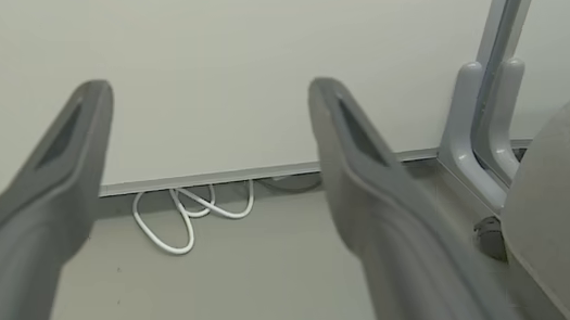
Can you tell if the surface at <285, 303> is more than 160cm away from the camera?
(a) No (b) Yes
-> a
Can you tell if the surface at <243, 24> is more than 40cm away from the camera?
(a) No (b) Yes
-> b
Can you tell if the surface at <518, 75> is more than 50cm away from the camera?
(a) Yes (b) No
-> a
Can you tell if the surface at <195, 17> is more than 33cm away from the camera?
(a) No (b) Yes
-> b
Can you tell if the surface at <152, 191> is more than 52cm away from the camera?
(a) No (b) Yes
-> b
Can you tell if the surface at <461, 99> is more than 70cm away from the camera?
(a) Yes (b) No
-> a
